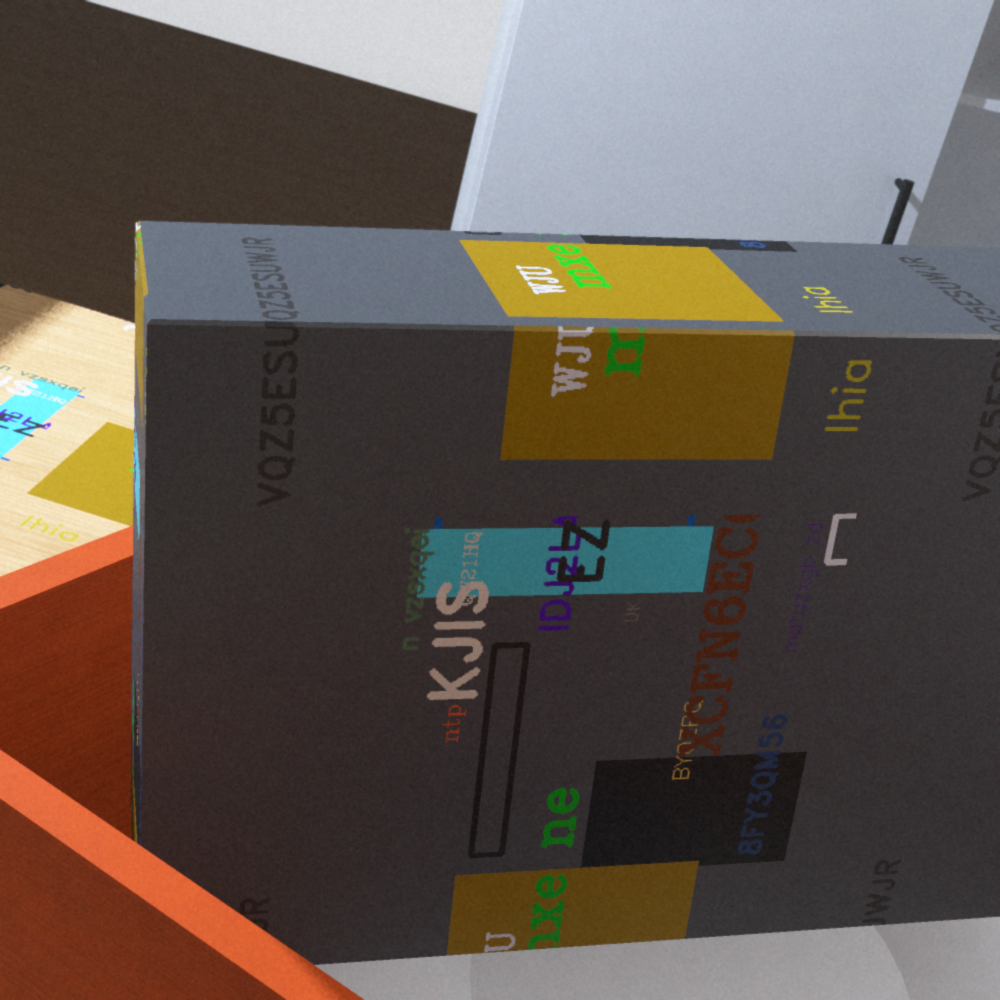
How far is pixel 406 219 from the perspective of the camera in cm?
387.1

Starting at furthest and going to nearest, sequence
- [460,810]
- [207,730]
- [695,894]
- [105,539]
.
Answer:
1. [105,539]
2. [695,894]
3. [460,810]
4. [207,730]

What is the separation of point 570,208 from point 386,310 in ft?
4.436

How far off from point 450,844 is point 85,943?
0.082 meters

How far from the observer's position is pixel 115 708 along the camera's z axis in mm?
466

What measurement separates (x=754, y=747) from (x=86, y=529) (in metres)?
0.371

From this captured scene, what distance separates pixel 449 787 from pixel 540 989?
0.078 metres

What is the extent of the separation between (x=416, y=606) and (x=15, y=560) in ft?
1.119

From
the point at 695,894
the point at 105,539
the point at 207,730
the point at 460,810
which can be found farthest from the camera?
the point at 105,539

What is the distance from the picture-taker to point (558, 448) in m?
0.346

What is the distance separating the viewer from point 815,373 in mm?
351

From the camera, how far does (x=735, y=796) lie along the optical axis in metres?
0.395

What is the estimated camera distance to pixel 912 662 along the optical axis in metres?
0.390

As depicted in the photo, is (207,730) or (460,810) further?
(460,810)

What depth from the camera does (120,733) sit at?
47.4 cm

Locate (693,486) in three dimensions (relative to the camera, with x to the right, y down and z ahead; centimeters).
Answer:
(4.0, -0.3, 35.7)

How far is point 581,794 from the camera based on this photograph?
386mm

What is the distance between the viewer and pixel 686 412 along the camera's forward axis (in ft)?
1.144

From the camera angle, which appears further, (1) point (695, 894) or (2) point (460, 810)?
(1) point (695, 894)

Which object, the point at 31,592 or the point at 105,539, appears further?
the point at 105,539

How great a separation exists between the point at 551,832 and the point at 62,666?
0.136 m

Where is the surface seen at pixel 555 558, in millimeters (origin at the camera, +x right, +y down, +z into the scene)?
(11, 12, 357)

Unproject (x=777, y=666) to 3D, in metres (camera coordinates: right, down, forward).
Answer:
(0.061, 0.037, 0.382)
